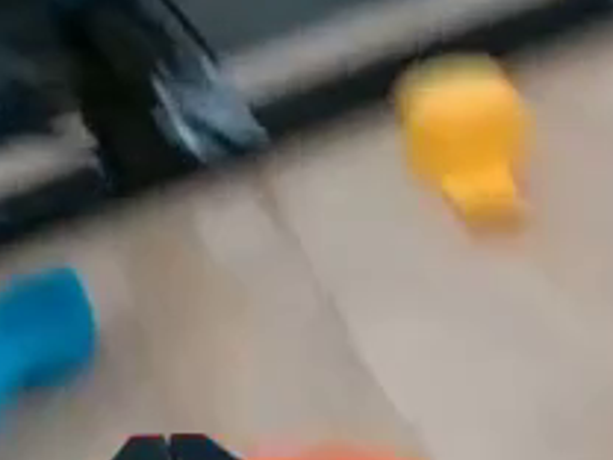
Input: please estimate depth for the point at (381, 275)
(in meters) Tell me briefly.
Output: The estimated depth of the point at (381, 275) from the camera is 0.512 meters.
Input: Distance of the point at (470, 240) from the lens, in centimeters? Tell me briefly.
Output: The z-distance from the camera to the point at (470, 240) is 52.2 centimeters.
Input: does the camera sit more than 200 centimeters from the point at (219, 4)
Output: yes
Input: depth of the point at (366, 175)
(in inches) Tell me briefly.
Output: The point at (366, 175) is at a depth of 23.8 inches.
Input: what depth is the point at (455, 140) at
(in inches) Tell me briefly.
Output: The point at (455, 140) has a depth from the camera of 22.3 inches.
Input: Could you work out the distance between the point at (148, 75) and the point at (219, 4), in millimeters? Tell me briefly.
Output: The distance separating the point at (148, 75) and the point at (219, 4) is roughly 3175 millimeters.
